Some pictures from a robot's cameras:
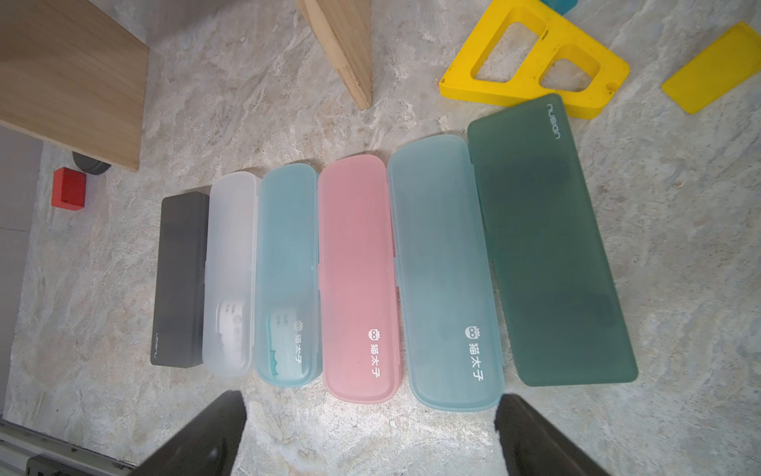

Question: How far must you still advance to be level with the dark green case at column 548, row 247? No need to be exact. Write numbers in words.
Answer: twelve centimetres

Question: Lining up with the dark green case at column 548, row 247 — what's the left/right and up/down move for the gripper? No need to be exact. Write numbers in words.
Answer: thirteen centimetres right and zero centimetres up

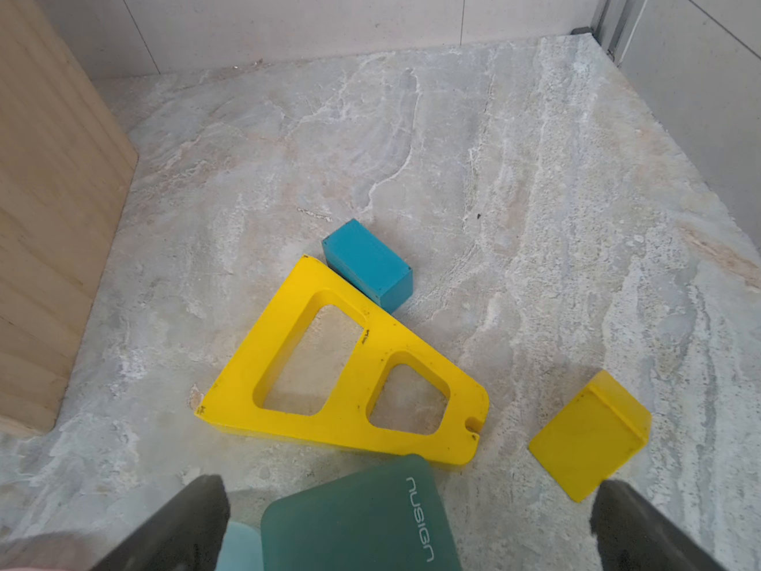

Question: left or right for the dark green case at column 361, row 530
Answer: left

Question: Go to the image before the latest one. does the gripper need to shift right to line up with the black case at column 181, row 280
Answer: nope

